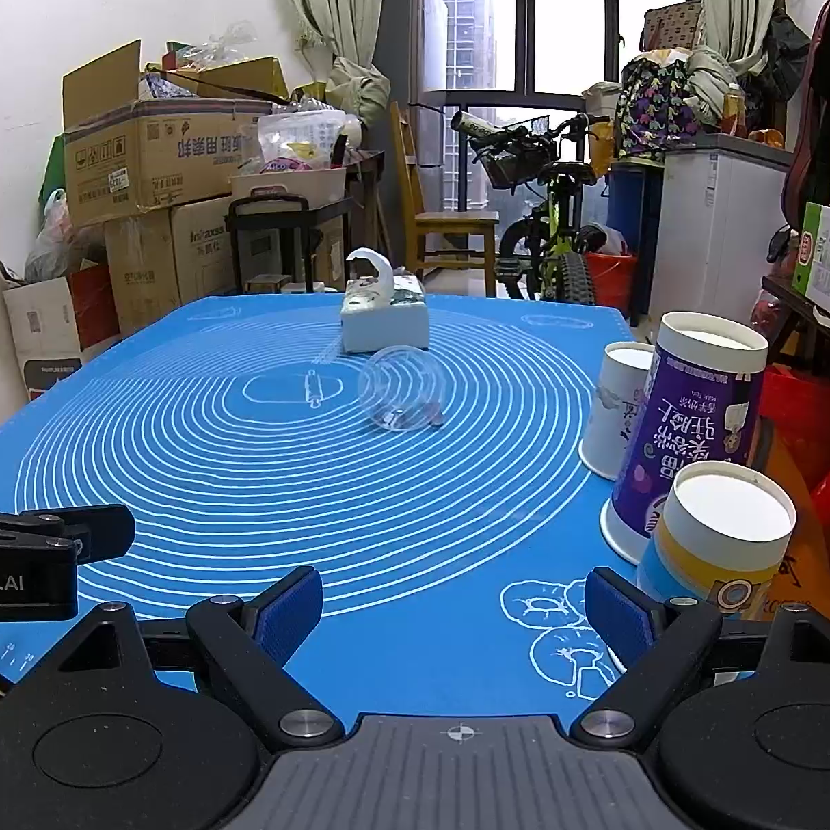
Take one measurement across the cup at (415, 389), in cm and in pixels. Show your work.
True span: about 7.4 cm
Endpoints: (362, 386), (445, 392)
Apparent span = sqrt((445 - 362)^2 + (392 - 386)^2) = 83 px
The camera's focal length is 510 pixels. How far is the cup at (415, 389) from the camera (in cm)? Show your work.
Distance from the camera = focal length * true span / apparent span = 510 * 7.4 / 83 = 45.5 cm
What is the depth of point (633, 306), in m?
2.101
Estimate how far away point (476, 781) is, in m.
0.048
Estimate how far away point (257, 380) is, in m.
0.455
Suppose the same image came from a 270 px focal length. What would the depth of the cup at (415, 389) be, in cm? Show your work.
Distance from the camera = focal length * true span / apparent span = 270 * 7.4 / 83 = 24.1 cm
